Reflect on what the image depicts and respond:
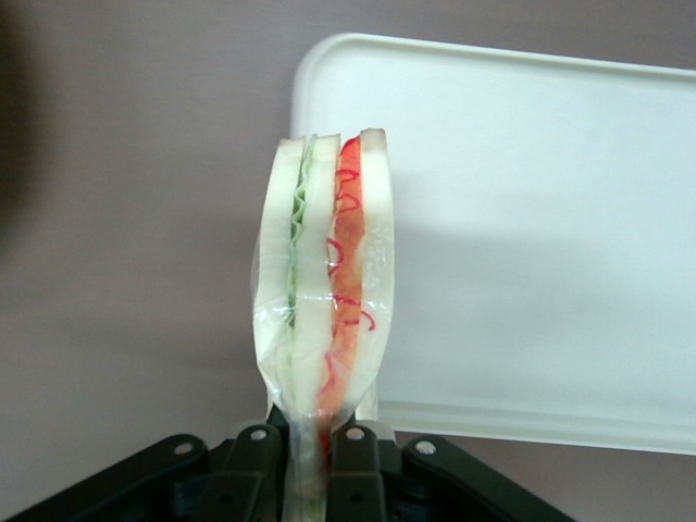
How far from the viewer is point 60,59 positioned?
0.26 meters

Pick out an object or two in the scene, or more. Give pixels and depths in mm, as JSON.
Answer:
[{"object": "sandwich", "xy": [324, 294], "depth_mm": 130}]

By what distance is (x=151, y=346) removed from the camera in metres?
0.31

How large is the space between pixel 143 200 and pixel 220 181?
55mm

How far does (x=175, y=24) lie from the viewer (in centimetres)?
25.2

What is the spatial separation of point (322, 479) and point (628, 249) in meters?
0.27

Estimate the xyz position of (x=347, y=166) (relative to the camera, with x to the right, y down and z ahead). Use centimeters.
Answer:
(-0.1, -3.8, 15.9)

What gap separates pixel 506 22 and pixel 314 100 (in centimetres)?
12.4

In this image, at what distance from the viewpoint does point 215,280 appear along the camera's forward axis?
0.30m

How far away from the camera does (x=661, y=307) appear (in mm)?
301

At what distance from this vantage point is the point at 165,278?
29.8 cm

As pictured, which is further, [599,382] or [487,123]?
[599,382]

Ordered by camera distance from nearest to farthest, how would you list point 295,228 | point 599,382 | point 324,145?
point 295,228, point 324,145, point 599,382

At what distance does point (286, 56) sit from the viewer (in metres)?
0.26

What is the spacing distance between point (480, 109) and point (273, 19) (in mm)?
138

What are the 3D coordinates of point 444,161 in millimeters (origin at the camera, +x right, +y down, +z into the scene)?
(61, -69, 274)

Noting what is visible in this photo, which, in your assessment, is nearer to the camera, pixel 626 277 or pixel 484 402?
pixel 626 277

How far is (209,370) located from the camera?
0.32 m
